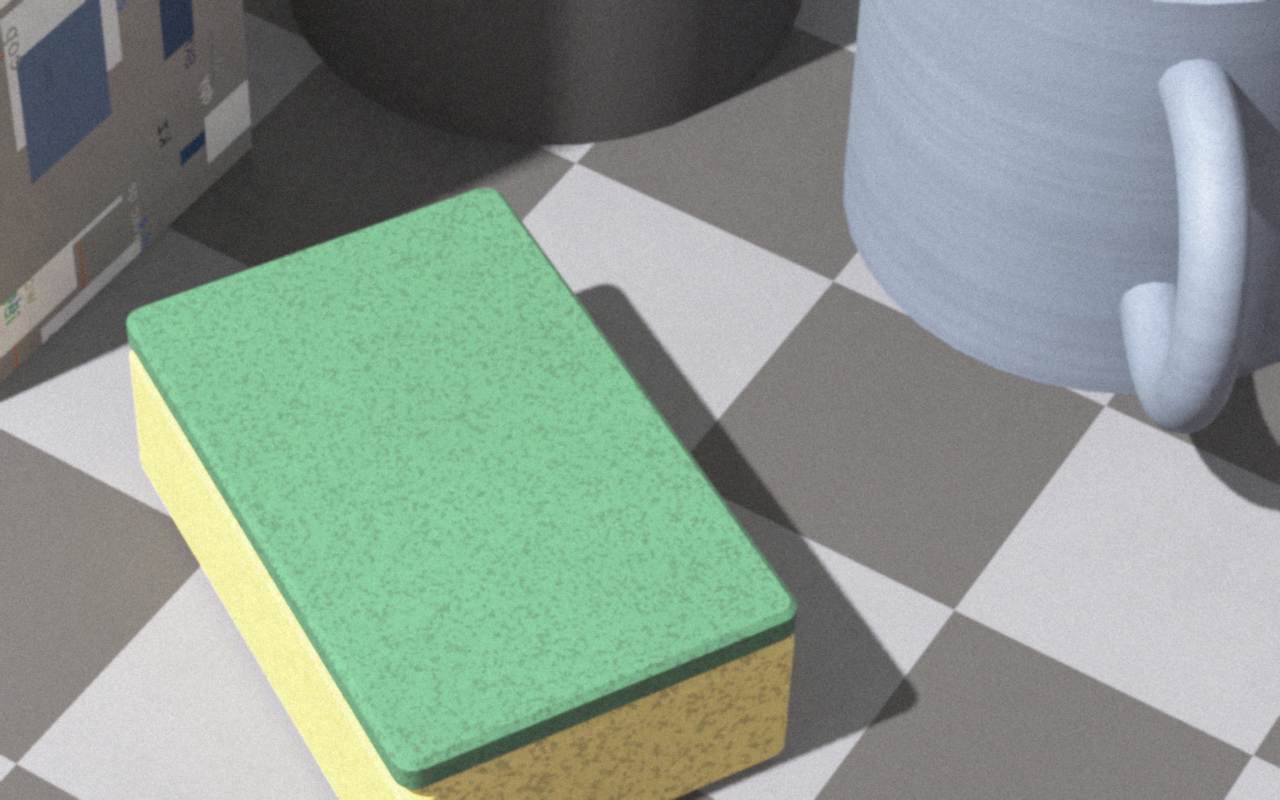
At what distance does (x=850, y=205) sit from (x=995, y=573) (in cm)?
7.4

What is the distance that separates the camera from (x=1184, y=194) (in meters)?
0.508

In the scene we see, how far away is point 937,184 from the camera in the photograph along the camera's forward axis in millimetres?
557

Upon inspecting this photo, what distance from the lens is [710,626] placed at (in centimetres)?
49.6

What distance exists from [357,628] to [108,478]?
75mm

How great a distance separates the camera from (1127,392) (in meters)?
0.571

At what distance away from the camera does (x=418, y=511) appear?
508mm

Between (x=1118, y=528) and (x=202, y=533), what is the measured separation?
0.440 ft

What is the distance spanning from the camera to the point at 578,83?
23.41 inches

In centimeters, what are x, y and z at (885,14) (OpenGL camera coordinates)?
(3.6, 5.7, -55.2)

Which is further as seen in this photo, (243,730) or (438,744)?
(243,730)

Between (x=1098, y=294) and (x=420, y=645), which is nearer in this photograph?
(x=420, y=645)

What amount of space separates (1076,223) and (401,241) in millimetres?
98

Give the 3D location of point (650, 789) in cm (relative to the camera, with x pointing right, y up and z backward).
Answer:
(0.1, -5.3, -51.0)

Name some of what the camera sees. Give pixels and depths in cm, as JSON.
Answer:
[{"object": "sponge", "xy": [459, 522], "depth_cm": 50.7}]

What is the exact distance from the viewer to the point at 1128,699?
531 millimetres

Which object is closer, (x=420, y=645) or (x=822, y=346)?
(x=420, y=645)

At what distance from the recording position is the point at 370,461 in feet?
1.686
